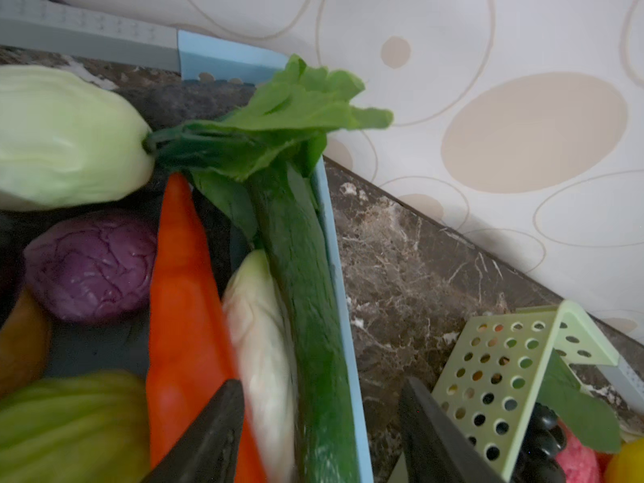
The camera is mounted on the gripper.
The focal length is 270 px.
Tell me if the blue basket near (334, 250) is nearer to the camera than 33 centimeters. Yes.
Tell me if pixel (329, 47) is nearer to the camera than 9 centimeters. No.
Tell me if pixel (55, 245) is nearer to the camera than 4.8 centimeters. No.
Tell me if pixel (453, 426) is nearer to the camera than 3.9 centimeters. No.
Tell me if pixel (414, 269) is nearer to the camera than 40 centimeters. Yes.
Tell me if pixel (198, 148) is nearer to the camera than 30 centimeters. Yes.
I'd like the distance from the camera to pixel (358, 145). Approximately 24.0 centimeters.
